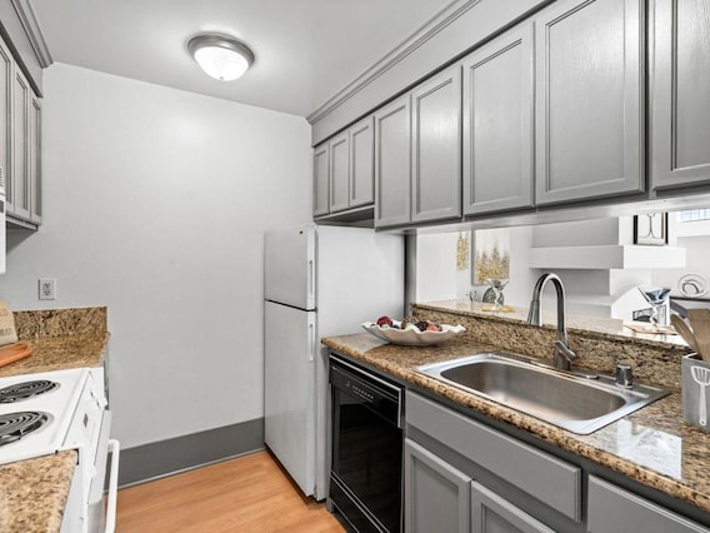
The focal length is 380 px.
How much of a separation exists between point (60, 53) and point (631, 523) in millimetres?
3016

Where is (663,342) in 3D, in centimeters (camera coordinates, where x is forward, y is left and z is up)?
(135, -108, -27)

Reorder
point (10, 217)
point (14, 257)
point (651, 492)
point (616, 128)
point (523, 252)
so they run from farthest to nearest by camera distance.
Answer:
point (523, 252), point (14, 257), point (10, 217), point (616, 128), point (651, 492)

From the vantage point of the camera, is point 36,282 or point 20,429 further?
point 36,282

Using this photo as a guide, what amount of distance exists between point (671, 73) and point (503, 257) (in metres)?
2.13

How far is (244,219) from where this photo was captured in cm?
268

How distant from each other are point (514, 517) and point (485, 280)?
6.08 feet

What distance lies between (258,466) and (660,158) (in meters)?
2.63

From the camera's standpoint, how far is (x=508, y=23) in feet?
4.84

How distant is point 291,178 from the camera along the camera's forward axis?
2881mm

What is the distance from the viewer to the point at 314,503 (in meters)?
2.12

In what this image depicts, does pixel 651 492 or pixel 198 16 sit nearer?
pixel 651 492

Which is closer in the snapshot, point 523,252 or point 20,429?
point 20,429

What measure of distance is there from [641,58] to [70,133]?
8.83ft

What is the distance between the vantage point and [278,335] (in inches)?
97.0

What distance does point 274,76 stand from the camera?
7.50 ft

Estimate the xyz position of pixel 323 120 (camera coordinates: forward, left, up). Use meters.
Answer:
(2.80, 0.24, 1.07)

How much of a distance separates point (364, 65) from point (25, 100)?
1.71 meters

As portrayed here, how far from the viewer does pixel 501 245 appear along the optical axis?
3142 mm

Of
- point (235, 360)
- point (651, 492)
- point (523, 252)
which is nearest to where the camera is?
point (651, 492)

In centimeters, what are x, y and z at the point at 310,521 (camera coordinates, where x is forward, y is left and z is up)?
(199, 23, -133)

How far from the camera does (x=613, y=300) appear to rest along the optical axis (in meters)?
3.39

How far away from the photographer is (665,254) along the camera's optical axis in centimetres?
242
